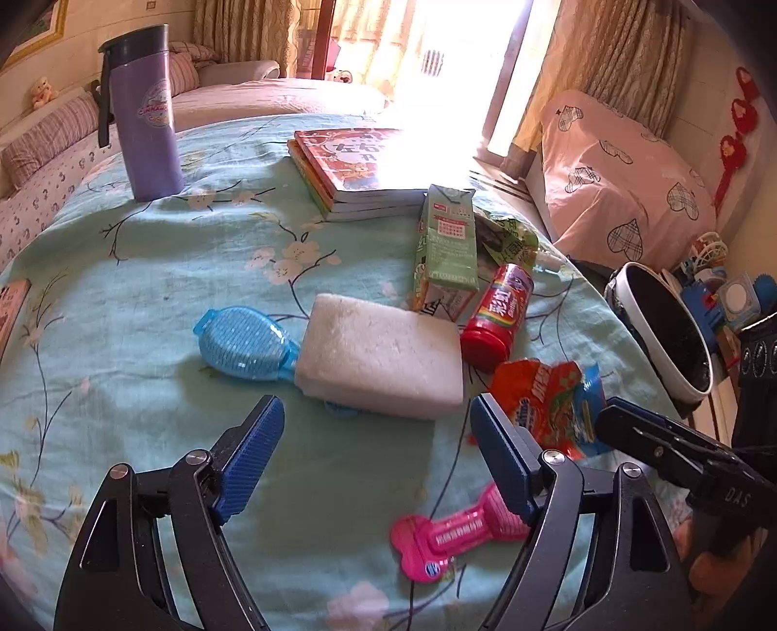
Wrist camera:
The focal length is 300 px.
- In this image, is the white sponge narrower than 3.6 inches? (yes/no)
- Yes
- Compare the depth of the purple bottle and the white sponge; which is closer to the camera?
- The white sponge
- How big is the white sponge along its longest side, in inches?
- 3.1 inches
